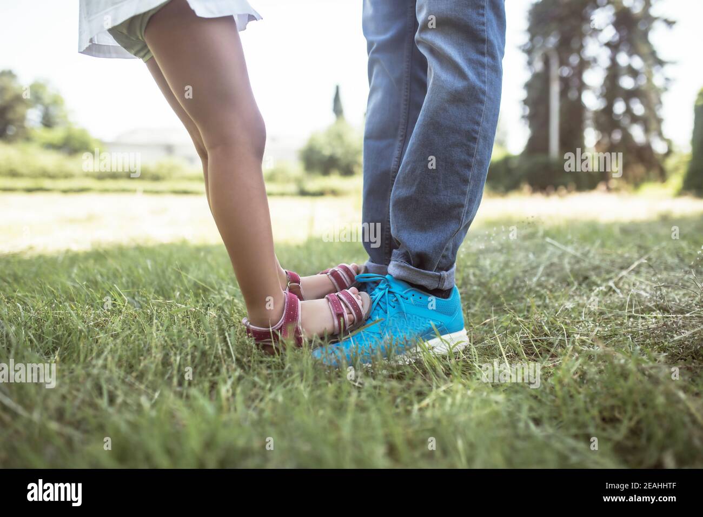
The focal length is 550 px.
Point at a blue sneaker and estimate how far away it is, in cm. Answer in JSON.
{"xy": [400, 325], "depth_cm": 98.0}
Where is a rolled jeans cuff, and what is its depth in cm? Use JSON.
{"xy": [422, 275], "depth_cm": 100.8}
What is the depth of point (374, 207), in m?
1.172
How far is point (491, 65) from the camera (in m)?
0.959
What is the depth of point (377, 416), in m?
0.705
